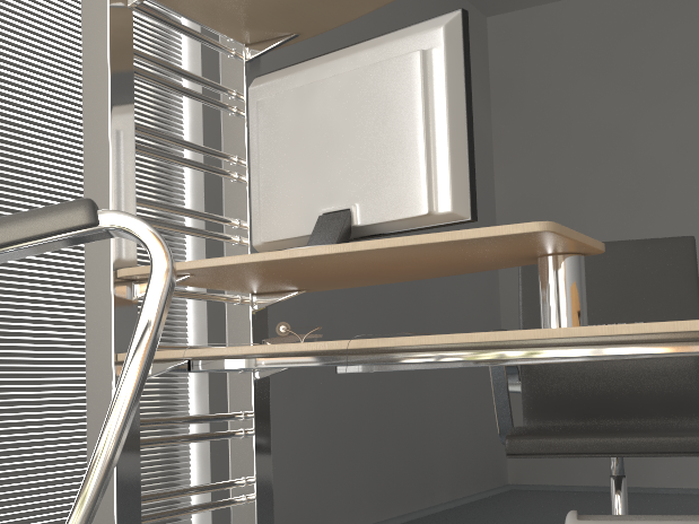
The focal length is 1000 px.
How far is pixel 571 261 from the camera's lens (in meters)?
1.74

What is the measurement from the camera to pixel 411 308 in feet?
16.8

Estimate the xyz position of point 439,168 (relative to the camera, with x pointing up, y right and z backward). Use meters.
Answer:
(0.16, 0.15, -1.74)

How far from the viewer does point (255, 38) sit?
7.60ft

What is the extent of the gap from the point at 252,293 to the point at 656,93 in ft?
14.3

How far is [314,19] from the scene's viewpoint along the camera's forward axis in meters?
2.22

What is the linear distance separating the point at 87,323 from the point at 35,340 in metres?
1.12

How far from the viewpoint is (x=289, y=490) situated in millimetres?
3948

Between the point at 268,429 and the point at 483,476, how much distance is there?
3.76 meters

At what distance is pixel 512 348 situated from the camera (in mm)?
1687

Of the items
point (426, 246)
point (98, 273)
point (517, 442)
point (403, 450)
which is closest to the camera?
point (426, 246)

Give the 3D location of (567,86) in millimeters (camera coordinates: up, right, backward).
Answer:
(1070, 1328, -6248)

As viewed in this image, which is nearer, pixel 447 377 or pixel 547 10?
pixel 447 377

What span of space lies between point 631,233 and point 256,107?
436 centimetres

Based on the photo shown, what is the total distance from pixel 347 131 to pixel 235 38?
58cm

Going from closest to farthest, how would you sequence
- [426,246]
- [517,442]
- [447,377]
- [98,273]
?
[426,246], [98,273], [517,442], [447,377]

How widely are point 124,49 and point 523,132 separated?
466 cm

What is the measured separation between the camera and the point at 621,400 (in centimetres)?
272

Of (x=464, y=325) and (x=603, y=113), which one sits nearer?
(x=464, y=325)

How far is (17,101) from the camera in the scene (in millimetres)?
2949

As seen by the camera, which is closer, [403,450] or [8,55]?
[8,55]

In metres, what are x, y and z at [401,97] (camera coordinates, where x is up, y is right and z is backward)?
(0.29, 0.09, -1.79)

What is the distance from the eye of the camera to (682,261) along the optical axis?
9.21 ft
